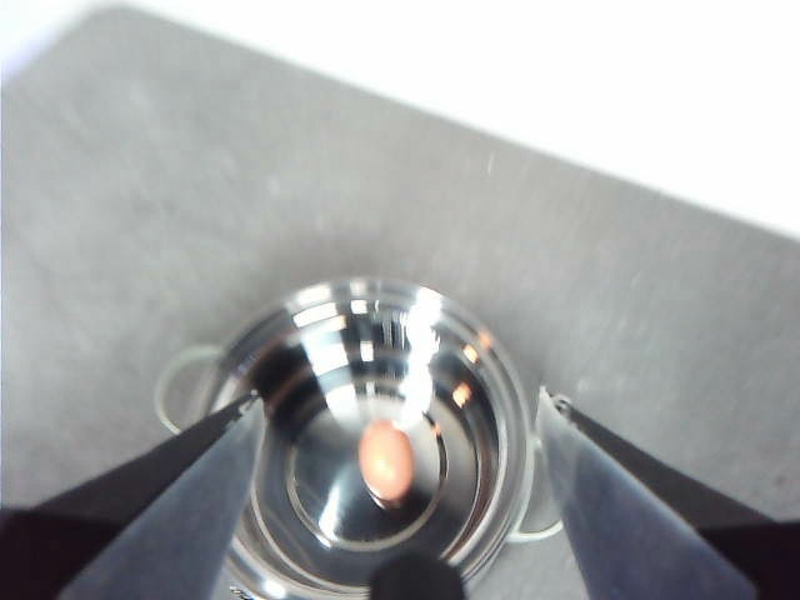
- Report the longest visible dimension of the reddish-brown egg. I need it in cm. Digits only.
= 6.6
- how far away is the pot @ (x=375, y=290) from the reddish-brown egg @ (x=386, y=459)
I need it in cm. Digits only.
= 13.1
- Planning a pinch grasp on the reddish-brown egg: how wide is it? I need it in cm. Digits only.
= 4.4
- Guess how far the reddish-brown egg is from the lens. I need it in cm. Digits only.
= 43.7
